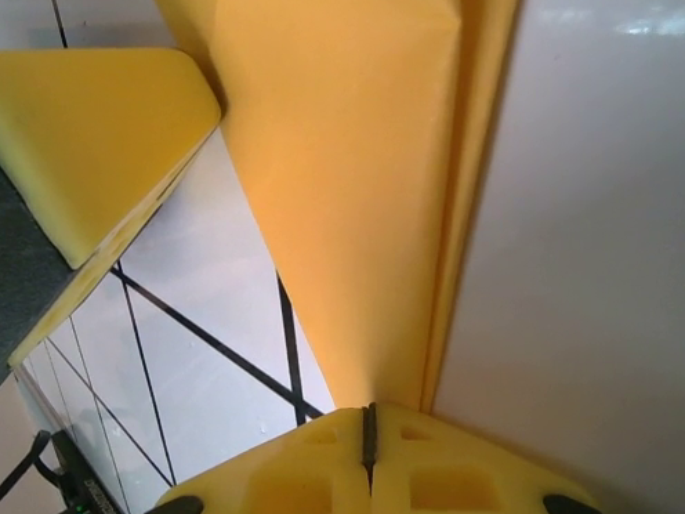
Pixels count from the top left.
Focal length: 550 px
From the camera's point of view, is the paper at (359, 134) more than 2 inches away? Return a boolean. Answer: True
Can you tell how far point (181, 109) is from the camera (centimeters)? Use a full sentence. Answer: Point (181, 109) lies at roughly 9.7 centimeters from the camera.
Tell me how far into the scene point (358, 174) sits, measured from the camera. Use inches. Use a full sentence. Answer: In camera coordinates, point (358, 174) has a depth of 3.2 inches.
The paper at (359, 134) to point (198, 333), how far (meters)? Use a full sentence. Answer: Measured point to point, the paper at (359, 134) and point (198, 333) are 0.096 meters apart.
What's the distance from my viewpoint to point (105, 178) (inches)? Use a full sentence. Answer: The camera is separated from point (105, 178) by 3.4 inches.
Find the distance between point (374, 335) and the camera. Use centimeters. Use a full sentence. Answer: Point (374, 335) sits 9.0 centimeters from the camera.
